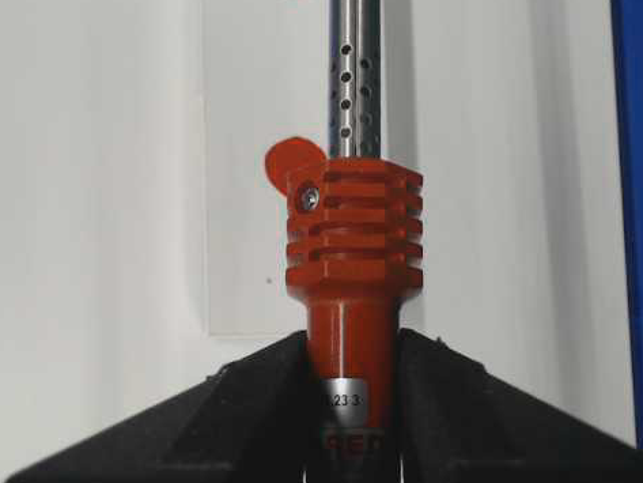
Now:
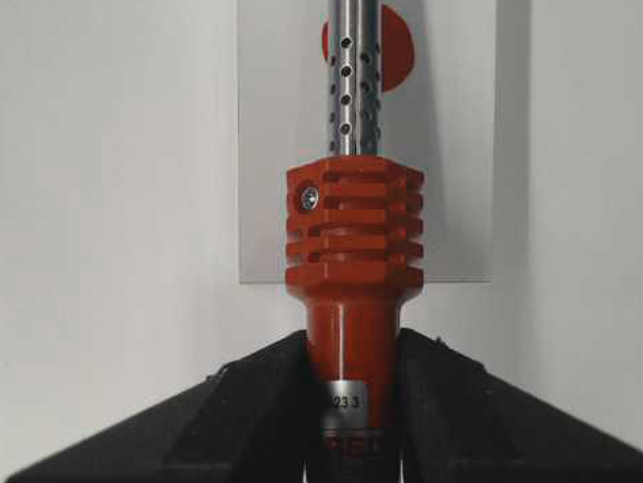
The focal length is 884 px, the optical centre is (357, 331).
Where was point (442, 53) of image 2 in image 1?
hidden
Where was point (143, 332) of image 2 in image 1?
[143, 381]
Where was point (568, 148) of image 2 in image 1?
[456, 241]
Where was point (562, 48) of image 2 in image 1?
[447, 170]
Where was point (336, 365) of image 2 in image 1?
moved
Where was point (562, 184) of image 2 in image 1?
[452, 267]
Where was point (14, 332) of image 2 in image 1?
[46, 382]
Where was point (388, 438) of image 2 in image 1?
moved
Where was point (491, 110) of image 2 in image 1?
hidden
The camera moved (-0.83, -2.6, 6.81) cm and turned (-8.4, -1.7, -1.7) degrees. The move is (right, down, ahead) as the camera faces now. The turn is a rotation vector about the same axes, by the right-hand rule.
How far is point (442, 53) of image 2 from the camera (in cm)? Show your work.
In image 1: hidden, so can't triangulate
Depth by eye ≈ 19.0 cm
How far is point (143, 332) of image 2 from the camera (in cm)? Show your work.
In image 1: (143, 381)
Lens distortion: small
Corrected for the turn = (143, 381) rotated by (8.4, 1.7, 1.7) degrees = (171, 245)
Parallax in y = 245 - 332 = -87 px
Pixels from centre = 245 - 331 = -86 px
Depth = (focal length × move down - pixels from centre × move ahead) / parallax = (884 × (-2.6) - (-86) × 6.81) / (-87) = (-2298.4 - (-585.66)) / (-87) = -1712.74 / (-87) = 19.7 cm
